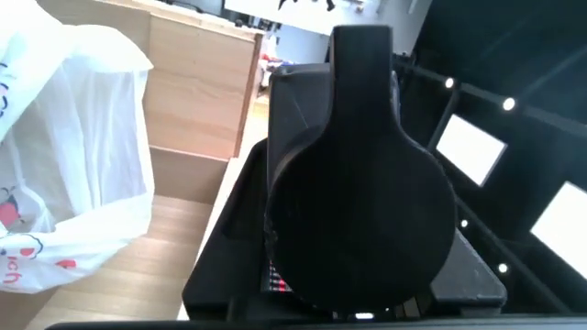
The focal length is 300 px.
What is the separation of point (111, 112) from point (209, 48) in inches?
14.73

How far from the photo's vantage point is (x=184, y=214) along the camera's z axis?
2.615ft

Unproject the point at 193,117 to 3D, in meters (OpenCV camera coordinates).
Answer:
(-0.263, -0.123, 0.787)

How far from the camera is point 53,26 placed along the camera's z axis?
26.9 cm

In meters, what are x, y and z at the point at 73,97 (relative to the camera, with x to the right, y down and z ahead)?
(-0.287, -0.087, 0.387)

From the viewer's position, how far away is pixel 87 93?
1.325 ft

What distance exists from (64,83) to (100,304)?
37.8 centimetres

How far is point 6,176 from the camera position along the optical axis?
0.361m

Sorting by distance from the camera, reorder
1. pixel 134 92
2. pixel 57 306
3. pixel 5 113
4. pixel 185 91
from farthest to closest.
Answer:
pixel 185 91
pixel 57 306
pixel 134 92
pixel 5 113

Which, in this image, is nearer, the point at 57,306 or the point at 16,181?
the point at 16,181

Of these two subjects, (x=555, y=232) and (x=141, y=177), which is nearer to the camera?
(x=141, y=177)

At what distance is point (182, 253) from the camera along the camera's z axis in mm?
668

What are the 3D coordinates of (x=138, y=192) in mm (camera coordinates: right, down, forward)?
(-243, 44, 470)

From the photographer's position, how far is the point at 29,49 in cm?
25.5

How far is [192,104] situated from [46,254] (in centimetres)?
51.1

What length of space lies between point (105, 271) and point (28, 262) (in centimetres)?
28.4

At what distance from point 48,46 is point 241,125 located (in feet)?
1.768

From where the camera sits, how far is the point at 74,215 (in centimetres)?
45.6

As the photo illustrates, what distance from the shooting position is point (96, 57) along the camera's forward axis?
0.338 metres

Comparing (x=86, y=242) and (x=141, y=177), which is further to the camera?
(x=141, y=177)

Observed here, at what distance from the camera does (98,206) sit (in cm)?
46.9

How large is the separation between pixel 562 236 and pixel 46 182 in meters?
1.864

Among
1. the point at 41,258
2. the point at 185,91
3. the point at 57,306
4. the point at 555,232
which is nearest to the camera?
the point at 41,258
